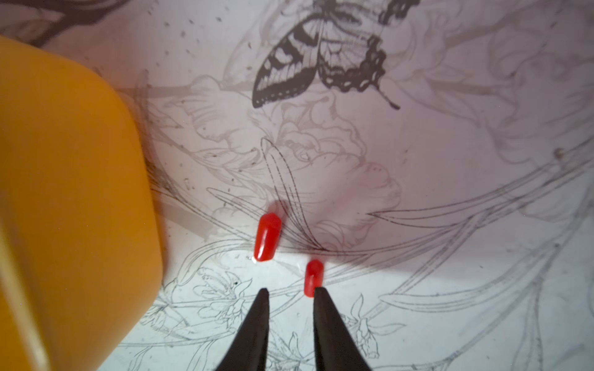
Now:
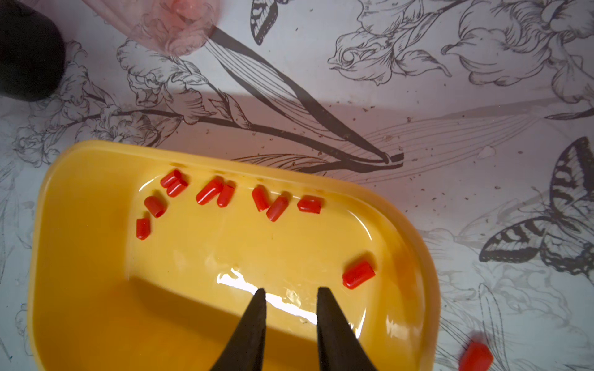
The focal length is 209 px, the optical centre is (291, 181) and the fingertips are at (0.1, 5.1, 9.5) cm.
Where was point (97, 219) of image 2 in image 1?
out of view
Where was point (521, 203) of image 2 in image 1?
[283, 3]
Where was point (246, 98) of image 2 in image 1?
out of view
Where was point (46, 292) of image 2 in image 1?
out of view
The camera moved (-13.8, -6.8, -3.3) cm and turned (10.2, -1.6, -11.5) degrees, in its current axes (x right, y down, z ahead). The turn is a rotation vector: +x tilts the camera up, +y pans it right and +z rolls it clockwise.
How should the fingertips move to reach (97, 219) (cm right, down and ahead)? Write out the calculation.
In image 1: out of view, so can't triangulate
Depth by eye ≈ 17.1 cm
Right of the camera ≈ -16.0 cm
Down from the camera ≈ 2.9 cm
Offset = (right, down, depth) - fingertips = (-16.0, 2.9, 17.1) - (0.1, 5.1, 9.5) = (-16.1, -2.2, 7.6) cm
If I closed now, would that point be between the fingertips? no
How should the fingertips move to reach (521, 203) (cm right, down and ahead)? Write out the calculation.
In image 1: (283, 3)
Lens distortion: small
With the camera's turn undone = (283, 3) rotated by (-10.2, 1.6, 11.5) degrees = (317, 61)
Shift in x = 317 - 521 = -204 px
Pixels from centre = 317 - 291 = 26 px
Depth = (focal length * move right - pixels from centre * move ahead) / shift = (209 * (-13.8) - 26 * (-3.3)) / (-204) = (-2884.2 - (-85.8)) / (-204) = -2798.4 / (-204) = 13.7 cm
Right of the camera = (x - centre x) * depth / focal length = (521 - 291) * 13.7 / 209 = 15.1 cm
Down from the camera = (y - centre y) * depth / focal length = (203 - 181) * 13.7 / 209 = 1.4 cm
Offset = (right, down, depth) - fingertips = (15.1, 1.4, 13.7) - (0.1, 5.1, 9.5) = (15.0, -3.7, 4.2) cm
If I closed now, would that point be between the fingertips? no
